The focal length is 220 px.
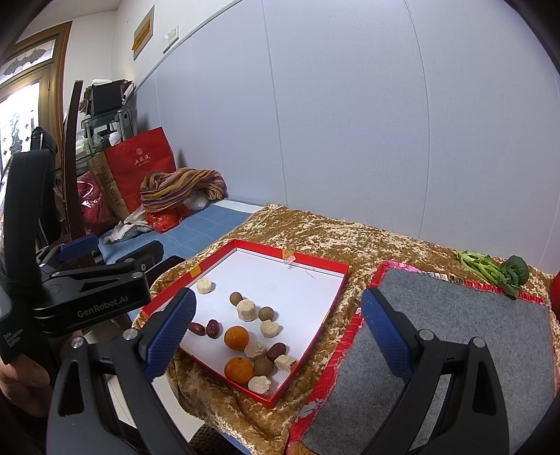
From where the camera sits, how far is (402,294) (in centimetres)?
29.5

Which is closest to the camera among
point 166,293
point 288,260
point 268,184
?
point 166,293

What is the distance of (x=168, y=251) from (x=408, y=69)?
0.718 metres

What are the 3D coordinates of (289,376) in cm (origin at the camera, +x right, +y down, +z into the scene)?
(1.3, 15.7, 19.5)

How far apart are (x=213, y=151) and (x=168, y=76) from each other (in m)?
0.524

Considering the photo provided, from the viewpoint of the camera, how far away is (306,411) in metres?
0.159

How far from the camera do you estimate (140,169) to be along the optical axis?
2.273ft

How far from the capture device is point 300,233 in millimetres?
510

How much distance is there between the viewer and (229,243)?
472mm

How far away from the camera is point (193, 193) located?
74.3cm

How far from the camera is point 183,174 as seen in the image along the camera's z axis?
0.687 metres

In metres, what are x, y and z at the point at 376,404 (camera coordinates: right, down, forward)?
(0.106, 0.187, 0.158)

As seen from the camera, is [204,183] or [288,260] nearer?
[288,260]

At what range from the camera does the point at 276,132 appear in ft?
1.824

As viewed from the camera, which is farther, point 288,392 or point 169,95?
point 169,95

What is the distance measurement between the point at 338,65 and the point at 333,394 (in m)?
0.588

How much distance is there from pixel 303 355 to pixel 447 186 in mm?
425

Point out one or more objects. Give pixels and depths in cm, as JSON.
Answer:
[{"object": "red tray", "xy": [317, 266], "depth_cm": 39.2}]
